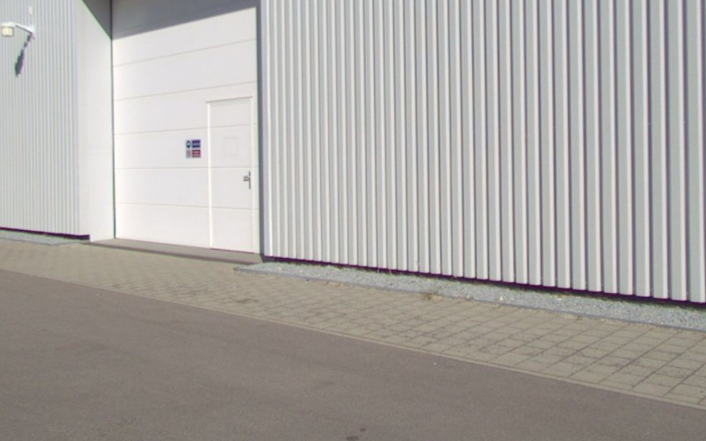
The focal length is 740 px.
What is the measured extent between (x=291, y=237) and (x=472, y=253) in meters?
2.70

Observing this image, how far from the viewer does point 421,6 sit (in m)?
7.78

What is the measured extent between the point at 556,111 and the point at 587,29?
0.78 meters

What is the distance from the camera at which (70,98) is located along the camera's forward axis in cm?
1313

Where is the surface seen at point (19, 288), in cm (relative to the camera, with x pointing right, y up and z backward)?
(-386, -75, -872)

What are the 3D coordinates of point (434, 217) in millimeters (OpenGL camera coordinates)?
(868, 39, -7854)

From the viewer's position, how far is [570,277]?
6.83 m

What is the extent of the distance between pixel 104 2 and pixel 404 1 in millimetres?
7477

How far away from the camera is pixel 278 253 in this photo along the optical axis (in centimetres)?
954

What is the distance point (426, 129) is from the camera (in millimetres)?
7865

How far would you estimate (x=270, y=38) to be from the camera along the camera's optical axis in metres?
9.45

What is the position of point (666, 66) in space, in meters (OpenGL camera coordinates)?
(2.63, 1.25, -6.08)

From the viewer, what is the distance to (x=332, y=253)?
8920 mm

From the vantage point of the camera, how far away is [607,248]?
6.60m

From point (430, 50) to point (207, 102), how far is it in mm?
4883

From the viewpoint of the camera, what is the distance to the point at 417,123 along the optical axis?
791 centimetres

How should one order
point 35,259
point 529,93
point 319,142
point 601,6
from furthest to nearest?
point 35,259
point 319,142
point 529,93
point 601,6

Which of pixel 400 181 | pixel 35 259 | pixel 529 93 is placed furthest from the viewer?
pixel 35 259

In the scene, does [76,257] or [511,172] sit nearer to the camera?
[511,172]

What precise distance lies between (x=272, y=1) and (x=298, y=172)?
2.19 m

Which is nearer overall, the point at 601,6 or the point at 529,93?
the point at 601,6

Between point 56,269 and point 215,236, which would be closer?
point 56,269

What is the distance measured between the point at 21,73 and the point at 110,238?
383 centimetres
